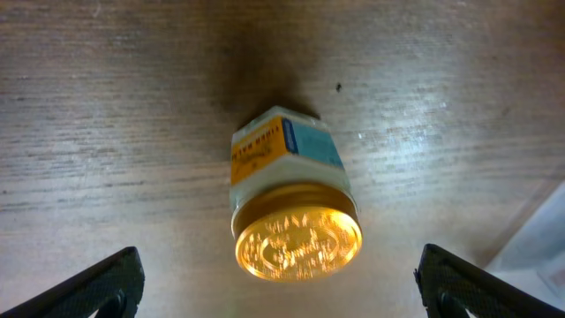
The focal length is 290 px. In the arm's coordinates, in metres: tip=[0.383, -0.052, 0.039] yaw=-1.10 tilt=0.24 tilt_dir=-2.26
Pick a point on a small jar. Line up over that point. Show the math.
Small jar: at (295, 223)
Spot straight below the gripper: (280, 260)
Error right in the picture ≈ 0.003 m
Error up in the picture ≈ 0.023 m
Picture right, in the arm's axes = (cos(yaw), sin(yaw)) = (cos(-1.10), sin(-1.10)) = (0.454, -0.891)
Picture up, in the arm's axes = (-sin(yaw), cos(yaw)) = (0.891, 0.454)
Move = error right * picture right + error up * picture up = 0.003 * (0.454, -0.891) + 0.023 * (0.891, 0.454) = (0.022, 0.008) m
Goal = tip + move = (0.383, -0.052) + (0.022, 0.008) = (0.405, -0.044) m
Length of the move = sqrt(0.022^2 + 0.008^2) = 0.023 m
Lined up already (within 0.02 m)? 0.023 >= 0.02, so no
